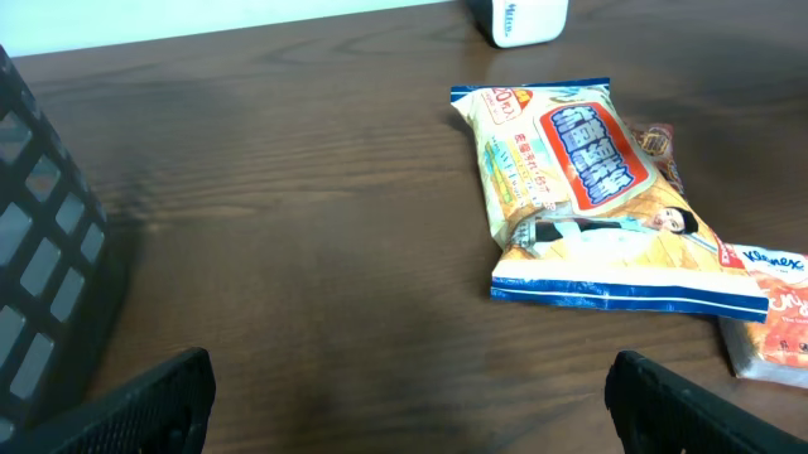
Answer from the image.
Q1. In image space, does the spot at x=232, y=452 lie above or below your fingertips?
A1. below

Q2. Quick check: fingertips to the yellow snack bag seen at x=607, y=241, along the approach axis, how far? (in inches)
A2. about 4.5 in

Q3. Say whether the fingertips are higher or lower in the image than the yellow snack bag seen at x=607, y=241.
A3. lower

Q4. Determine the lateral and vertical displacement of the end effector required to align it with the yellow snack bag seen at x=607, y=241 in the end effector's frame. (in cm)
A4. 10.3 cm to the right / 2.6 cm down

